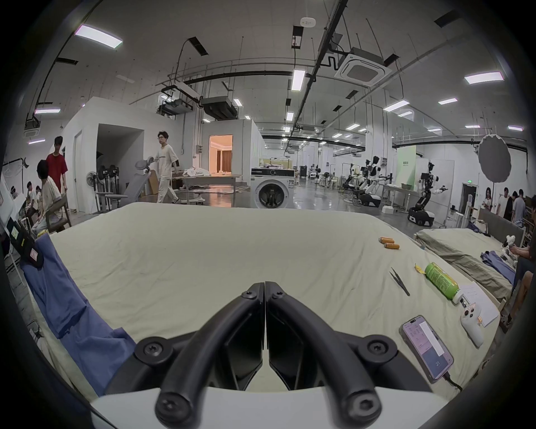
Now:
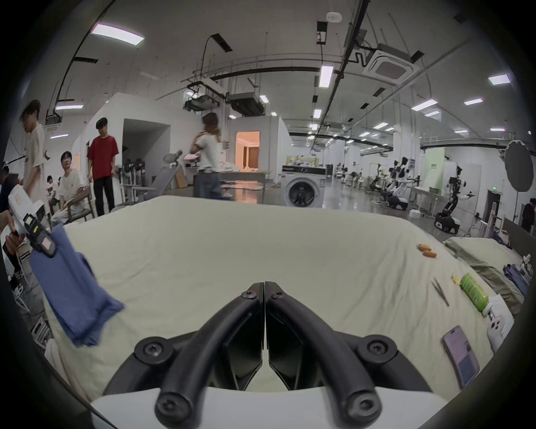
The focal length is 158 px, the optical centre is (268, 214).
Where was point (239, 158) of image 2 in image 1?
[213, 162]
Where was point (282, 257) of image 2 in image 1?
[238, 254]
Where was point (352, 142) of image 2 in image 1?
[325, 143]
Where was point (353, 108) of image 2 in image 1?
[326, 111]
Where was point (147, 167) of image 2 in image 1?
[120, 173]
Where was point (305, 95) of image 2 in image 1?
[278, 99]
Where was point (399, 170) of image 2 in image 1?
[371, 169]
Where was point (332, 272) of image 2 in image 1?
[283, 266]
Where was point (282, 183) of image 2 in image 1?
[252, 186]
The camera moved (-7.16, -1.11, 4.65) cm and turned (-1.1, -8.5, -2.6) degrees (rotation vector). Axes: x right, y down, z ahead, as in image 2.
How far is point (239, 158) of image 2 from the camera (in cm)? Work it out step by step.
Match in image 1: (213, 162)
Lens distortion: small
Without the rotation = (213, 162) rotated by (1.1, 8.5, 2.6) degrees = (240, 159)
Parallax in x = 240 - 239 = 1 px, too small to triangulate
Depth: about 738.4 cm
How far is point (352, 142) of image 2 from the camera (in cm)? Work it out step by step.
Match in image 1: (325, 143)
Lens distortion: too large to triangulate
Depth: about 665.3 cm
